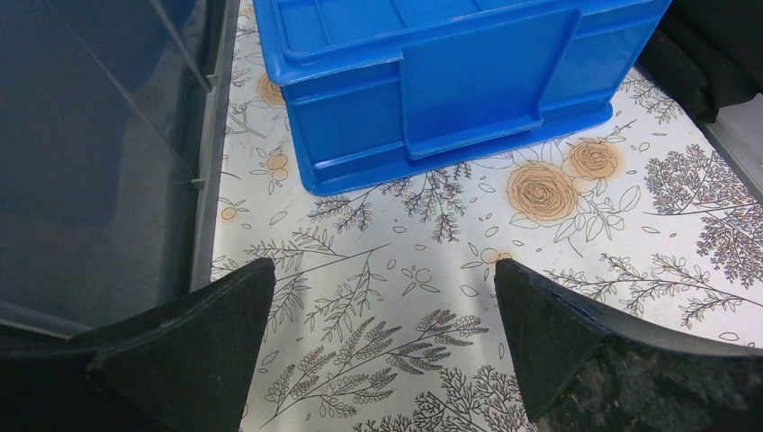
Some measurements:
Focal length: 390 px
The left/right displacement of the crate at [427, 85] relative to the tool tip is 2 cm right.
Along the gripper's pointing direction, the crate lies ahead of the fingertips by 8 cm.
